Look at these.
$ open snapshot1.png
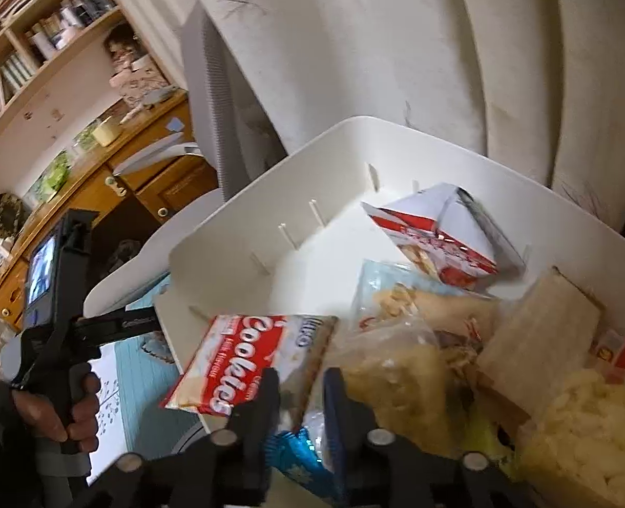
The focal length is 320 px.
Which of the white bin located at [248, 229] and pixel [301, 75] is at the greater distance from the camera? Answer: That's pixel [301, 75].
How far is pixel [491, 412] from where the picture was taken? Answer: 0.119 metres.
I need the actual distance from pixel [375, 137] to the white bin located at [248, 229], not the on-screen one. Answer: Roughly 0.147 metres in a straight line.
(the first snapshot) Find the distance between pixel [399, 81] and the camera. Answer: Pixel [399, 81] sits about 0.285 metres away.
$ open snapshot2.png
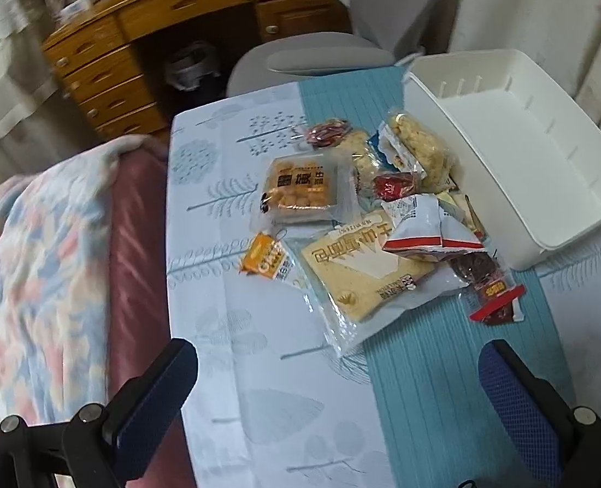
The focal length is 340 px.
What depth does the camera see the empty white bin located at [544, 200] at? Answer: Roughly 0.379 metres from the viewpoint.
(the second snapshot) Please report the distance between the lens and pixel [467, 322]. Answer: About 0.327 metres.
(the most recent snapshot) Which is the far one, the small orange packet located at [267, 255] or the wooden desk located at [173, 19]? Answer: the wooden desk
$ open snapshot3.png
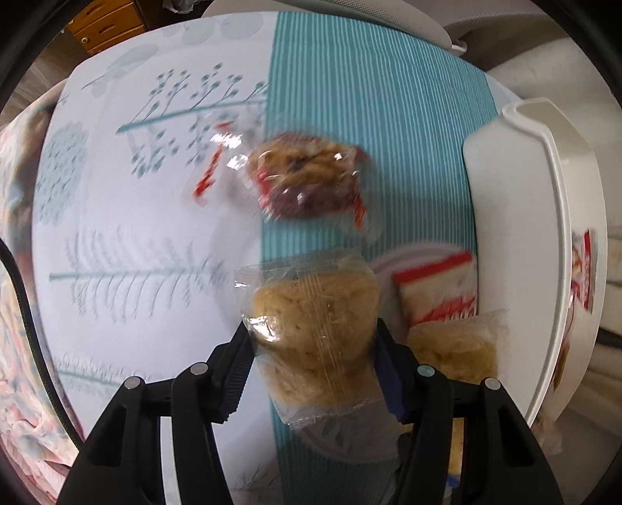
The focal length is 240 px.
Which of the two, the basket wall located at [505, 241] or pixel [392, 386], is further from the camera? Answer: The basket wall located at [505, 241], by depth.
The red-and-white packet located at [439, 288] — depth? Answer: About 0.144 metres.
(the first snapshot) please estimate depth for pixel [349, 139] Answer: Estimated at 0.290 metres.
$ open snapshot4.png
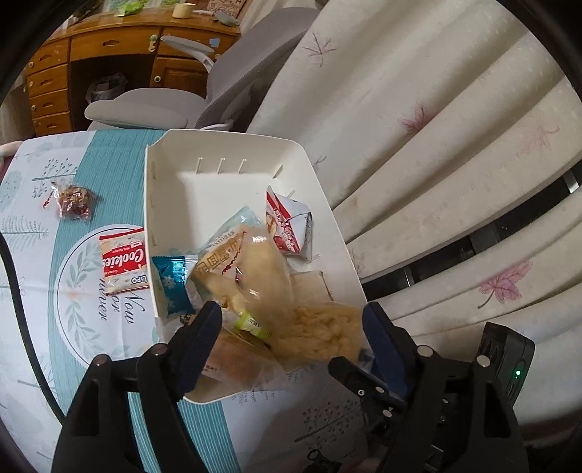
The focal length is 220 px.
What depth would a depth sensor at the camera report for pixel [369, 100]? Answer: Around 0.307 metres.
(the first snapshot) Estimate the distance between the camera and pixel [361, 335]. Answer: Roughly 0.153 metres from the viewpoint.
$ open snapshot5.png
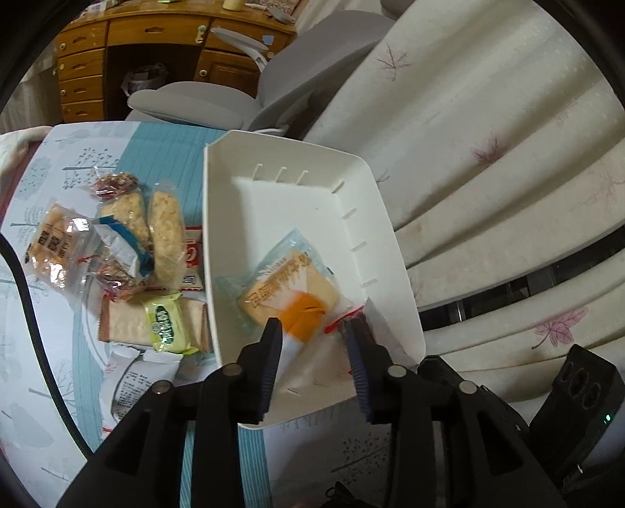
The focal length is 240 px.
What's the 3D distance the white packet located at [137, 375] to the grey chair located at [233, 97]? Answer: About 0.871 metres apart.
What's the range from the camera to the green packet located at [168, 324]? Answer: Maybe 0.204 metres.
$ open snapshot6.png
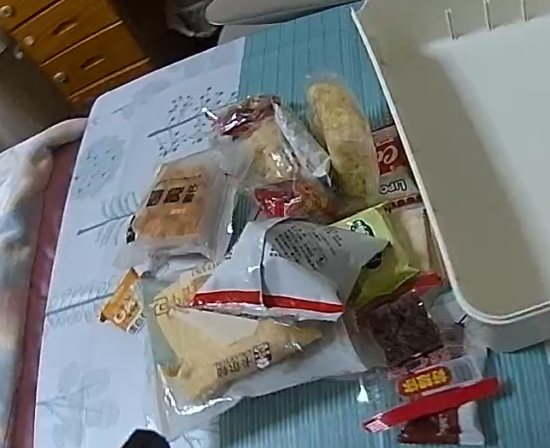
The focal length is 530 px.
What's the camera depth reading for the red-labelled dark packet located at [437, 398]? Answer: I'd say 0.286 metres.
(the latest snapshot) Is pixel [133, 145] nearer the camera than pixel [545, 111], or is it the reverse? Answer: Pixel [545, 111], by the look of it.
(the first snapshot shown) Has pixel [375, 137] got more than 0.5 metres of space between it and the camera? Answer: Nope
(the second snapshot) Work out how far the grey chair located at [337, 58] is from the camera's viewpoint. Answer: Close to 0.530 metres.
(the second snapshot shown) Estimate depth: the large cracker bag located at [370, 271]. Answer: Looks like 0.322 metres.
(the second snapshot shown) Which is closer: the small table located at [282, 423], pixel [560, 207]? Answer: The small table located at [282, 423] is in front.
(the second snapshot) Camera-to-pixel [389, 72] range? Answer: About 0.524 metres from the camera.
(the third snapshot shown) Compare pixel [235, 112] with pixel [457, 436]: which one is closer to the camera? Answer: It's pixel [457, 436].
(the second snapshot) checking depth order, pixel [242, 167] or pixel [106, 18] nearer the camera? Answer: Looks like pixel [242, 167].
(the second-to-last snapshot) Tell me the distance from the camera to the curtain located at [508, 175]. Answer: That's 0.181 metres.
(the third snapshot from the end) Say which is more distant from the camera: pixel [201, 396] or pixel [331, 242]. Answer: Pixel [331, 242], by depth.
